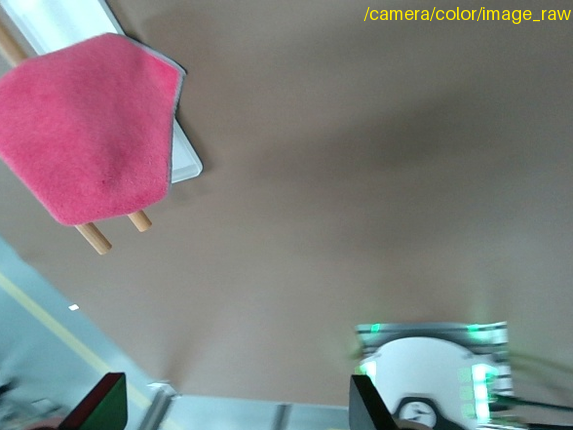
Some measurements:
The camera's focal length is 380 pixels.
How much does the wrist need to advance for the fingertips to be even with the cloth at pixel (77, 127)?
0.171 meters
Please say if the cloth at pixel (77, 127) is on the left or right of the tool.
Left
